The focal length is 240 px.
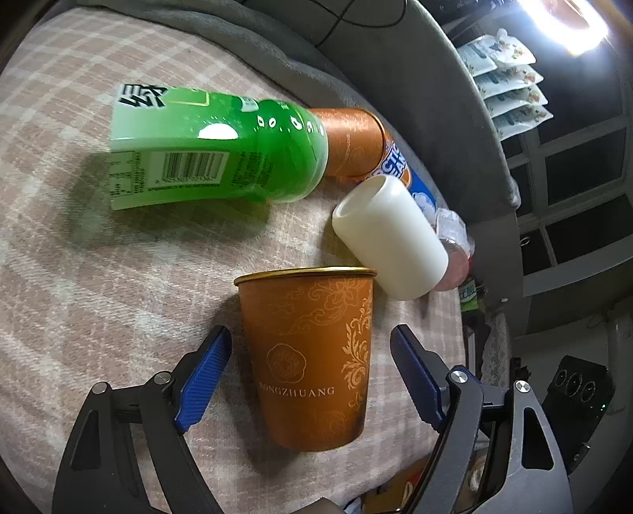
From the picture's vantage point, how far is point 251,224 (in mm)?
156

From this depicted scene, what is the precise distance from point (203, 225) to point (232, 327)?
0.060m

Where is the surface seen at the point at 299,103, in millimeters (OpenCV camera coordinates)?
(-14, -182, 235)

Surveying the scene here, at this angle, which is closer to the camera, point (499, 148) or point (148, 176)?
point (148, 176)

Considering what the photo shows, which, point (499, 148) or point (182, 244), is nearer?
point (182, 244)

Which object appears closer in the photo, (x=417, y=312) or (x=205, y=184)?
(x=205, y=184)

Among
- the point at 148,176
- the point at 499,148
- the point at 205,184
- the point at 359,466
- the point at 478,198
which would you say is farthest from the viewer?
the point at 478,198

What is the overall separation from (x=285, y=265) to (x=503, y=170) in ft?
1.414

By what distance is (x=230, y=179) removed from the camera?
10.6 cm

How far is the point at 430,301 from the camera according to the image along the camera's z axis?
1.084 ft

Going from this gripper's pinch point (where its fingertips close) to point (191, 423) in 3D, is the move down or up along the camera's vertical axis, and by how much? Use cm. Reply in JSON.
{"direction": "down", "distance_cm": 2.2}

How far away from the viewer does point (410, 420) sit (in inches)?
8.65

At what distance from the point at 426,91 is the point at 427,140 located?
8.7cm

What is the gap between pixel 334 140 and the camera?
158mm

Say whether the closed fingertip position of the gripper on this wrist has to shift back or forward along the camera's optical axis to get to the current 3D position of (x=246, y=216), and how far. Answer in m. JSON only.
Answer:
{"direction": "forward", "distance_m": 0.024}

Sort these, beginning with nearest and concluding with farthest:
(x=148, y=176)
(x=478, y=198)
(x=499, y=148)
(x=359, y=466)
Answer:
(x=148, y=176) → (x=359, y=466) → (x=499, y=148) → (x=478, y=198)

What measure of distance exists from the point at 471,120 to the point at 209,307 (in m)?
0.396

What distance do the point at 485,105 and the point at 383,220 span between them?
296 millimetres

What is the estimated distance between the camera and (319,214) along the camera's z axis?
20.6cm

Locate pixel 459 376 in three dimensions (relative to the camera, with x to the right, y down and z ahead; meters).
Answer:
(0.054, 0.041, 0.070)

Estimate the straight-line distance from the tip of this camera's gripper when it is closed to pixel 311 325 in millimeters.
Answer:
41

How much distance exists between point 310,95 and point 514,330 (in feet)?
5.061

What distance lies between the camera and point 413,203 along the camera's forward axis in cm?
18.1

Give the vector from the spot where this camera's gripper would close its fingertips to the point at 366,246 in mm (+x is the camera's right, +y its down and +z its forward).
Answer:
(42, -47, 54)

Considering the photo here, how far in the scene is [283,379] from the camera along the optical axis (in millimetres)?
94

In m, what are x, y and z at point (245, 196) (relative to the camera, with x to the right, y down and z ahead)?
(-0.036, -0.036, 0.124)

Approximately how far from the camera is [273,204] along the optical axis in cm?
17.3
